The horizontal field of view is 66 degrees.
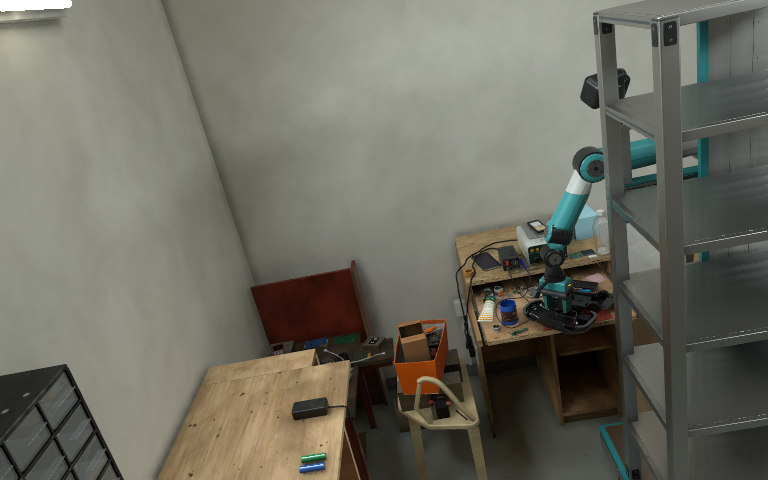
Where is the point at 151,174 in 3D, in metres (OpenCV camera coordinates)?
(-0.757, -0.213, 1.937)

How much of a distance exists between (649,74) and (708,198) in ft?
3.56

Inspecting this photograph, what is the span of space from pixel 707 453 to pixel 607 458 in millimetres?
608

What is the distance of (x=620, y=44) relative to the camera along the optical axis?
235.5cm

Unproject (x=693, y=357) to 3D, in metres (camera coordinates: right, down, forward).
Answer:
(0.912, 0.346, 1.753)

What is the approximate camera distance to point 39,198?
1.36 meters

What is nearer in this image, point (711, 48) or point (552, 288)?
point (711, 48)

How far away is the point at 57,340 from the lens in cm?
132.3

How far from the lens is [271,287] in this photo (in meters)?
2.67

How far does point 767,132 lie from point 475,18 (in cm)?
114.7

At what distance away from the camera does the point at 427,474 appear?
7.965ft

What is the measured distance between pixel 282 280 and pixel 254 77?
92.0cm

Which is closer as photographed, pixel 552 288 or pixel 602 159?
pixel 602 159

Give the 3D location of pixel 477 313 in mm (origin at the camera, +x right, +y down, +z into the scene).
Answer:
(342, 269, 2176)

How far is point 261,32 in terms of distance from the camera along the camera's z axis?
2.35 metres

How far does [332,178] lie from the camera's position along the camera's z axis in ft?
8.45

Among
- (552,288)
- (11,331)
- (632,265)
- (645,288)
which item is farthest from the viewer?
(632,265)

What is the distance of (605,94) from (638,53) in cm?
102.4

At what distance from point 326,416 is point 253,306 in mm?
1111

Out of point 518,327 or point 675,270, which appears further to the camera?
point 518,327

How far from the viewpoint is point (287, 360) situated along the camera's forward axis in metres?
2.01

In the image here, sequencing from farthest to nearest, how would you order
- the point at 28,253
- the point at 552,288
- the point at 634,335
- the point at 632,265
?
the point at 632,265 > the point at 634,335 > the point at 552,288 > the point at 28,253

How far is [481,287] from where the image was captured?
2.35 m
